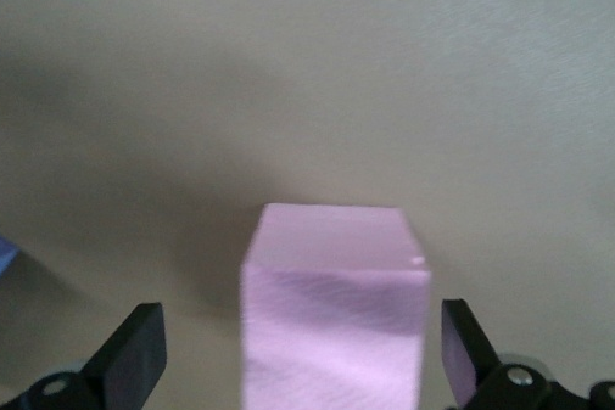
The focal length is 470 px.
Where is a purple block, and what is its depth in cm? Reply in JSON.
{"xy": [336, 275], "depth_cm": 15.1}
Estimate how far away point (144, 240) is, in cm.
21.2
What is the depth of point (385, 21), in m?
0.198
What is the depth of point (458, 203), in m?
0.213
